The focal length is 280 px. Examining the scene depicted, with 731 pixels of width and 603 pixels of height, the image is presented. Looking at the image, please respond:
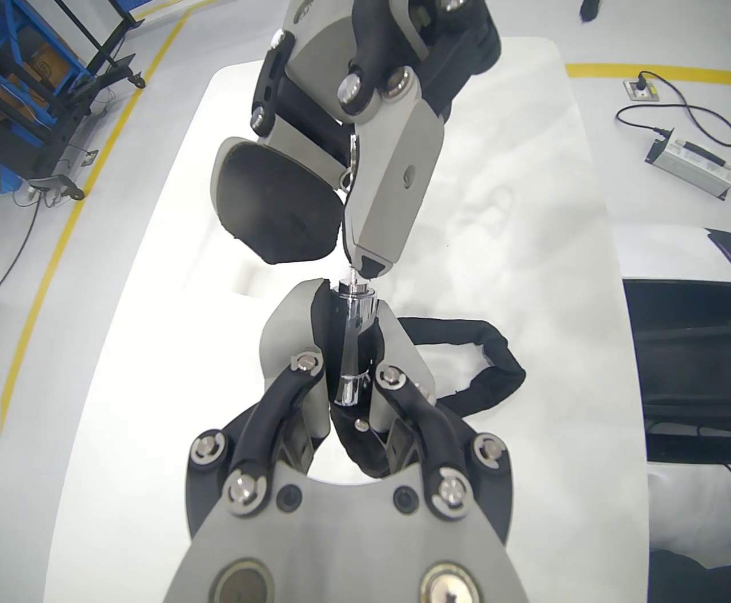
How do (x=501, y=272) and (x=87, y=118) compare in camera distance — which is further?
(x=87, y=118)

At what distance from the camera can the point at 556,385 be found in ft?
0.80

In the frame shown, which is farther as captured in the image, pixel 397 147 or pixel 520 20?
pixel 520 20

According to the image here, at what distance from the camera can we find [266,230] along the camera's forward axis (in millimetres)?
107

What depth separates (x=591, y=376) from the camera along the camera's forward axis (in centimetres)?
24.1

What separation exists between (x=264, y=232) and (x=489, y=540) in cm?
11.2

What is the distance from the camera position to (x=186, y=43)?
187.9 cm

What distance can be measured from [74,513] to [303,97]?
1.542ft

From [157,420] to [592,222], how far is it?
530 mm

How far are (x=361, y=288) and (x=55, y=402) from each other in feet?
5.56

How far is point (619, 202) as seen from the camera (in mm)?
876

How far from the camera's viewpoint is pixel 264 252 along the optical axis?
0.373 ft

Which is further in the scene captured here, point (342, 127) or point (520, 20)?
point (520, 20)

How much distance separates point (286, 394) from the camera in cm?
7.8

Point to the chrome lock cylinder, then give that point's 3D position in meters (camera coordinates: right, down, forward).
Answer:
(352,342), at (0.001, 0.014, 0.106)

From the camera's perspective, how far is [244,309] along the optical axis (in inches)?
12.58

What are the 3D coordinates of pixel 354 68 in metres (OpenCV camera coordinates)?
(0.002, -0.070, 0.077)

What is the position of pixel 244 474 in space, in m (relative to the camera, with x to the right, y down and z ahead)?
(-0.024, 0.039, 0.062)
